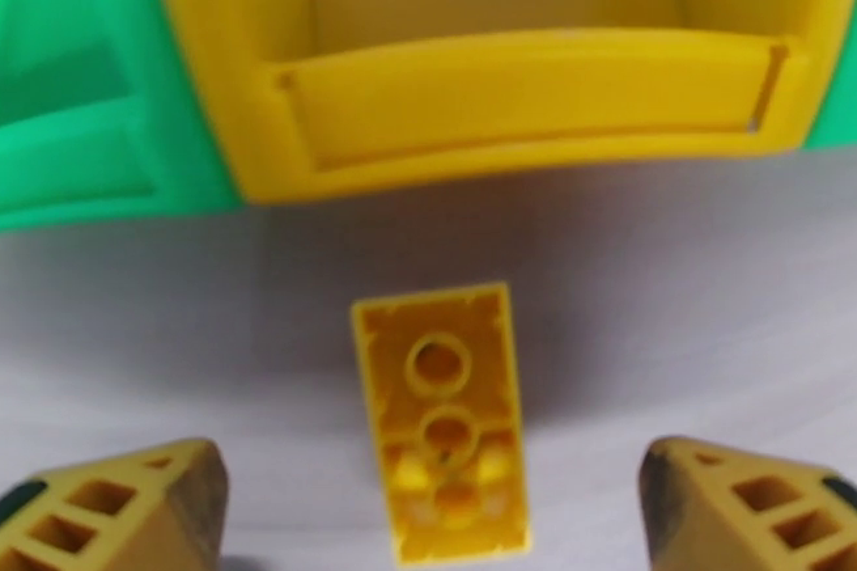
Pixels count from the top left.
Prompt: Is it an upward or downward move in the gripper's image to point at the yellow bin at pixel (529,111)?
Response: up

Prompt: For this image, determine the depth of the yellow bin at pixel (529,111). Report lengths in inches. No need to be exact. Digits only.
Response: 4

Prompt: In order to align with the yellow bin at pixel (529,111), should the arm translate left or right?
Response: right

